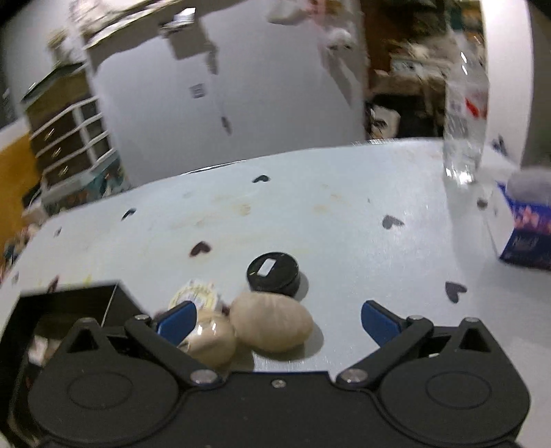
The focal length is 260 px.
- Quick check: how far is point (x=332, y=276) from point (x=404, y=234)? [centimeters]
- 10.0 cm
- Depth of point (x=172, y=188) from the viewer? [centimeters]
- 45.0 cm
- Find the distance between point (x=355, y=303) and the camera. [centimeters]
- 21.1 cm
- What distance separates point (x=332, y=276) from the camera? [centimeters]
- 23.9 cm
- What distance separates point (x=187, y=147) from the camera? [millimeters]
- 1002 mm
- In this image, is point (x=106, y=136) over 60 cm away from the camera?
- yes
